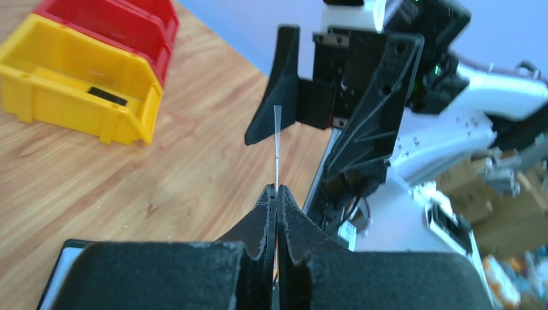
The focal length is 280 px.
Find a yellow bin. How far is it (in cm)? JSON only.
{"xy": [99, 104], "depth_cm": 33.3}
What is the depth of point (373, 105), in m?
0.214
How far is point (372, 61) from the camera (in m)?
0.237
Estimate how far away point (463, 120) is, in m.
0.496
